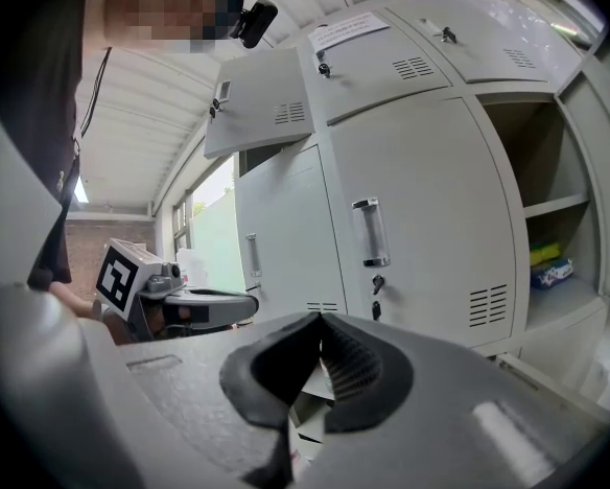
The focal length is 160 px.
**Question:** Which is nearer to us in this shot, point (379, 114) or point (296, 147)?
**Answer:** point (379, 114)

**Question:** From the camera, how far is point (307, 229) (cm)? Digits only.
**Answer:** 31.5

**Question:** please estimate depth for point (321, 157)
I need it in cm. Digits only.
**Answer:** 29.0

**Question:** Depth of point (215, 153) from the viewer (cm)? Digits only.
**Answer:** 30.7

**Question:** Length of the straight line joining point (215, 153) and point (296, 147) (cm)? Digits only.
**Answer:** 18.7

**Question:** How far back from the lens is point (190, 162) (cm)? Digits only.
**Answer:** 216.5

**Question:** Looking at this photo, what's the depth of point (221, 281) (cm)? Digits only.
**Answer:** 221.1

